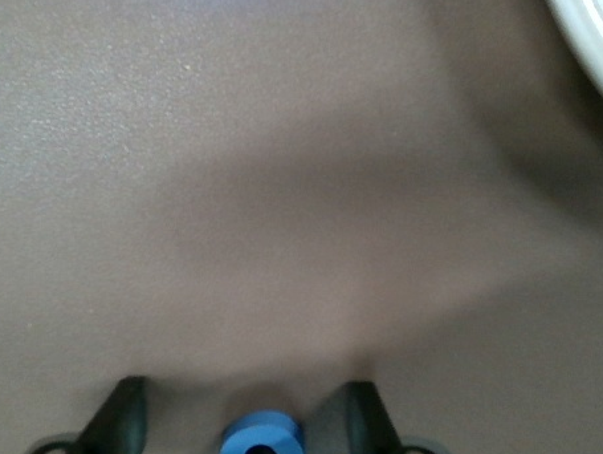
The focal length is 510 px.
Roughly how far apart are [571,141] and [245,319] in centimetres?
10.1

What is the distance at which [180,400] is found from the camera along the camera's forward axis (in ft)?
0.499

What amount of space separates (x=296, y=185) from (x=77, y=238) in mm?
64

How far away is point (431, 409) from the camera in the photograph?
0.501ft

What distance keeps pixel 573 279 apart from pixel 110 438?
0.130 m

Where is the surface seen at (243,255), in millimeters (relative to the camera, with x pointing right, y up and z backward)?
(-17, -8, -144)

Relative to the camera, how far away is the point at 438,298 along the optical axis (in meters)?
0.146

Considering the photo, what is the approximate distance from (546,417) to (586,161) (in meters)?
0.075

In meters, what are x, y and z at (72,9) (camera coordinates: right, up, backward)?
(-0.061, 0.058, -0.133)

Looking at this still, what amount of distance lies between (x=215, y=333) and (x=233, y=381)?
0.62 inches

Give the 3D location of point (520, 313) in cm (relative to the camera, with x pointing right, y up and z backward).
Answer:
(6.2, -2.5, -14.7)

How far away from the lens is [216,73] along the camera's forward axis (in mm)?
136

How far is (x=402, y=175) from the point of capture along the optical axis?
0.140 metres

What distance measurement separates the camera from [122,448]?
0.444ft

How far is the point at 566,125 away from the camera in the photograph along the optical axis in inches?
5.37

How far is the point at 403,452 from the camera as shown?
114mm

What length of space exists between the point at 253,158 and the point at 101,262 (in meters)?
0.053

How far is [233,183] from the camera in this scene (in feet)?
0.462
